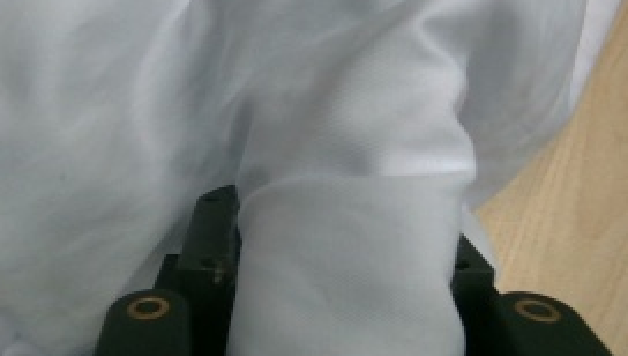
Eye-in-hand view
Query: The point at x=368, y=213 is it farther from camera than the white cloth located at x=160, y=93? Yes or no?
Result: no
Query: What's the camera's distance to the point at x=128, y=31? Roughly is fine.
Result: ~0.11 meters
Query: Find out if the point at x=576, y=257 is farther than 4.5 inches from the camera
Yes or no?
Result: yes
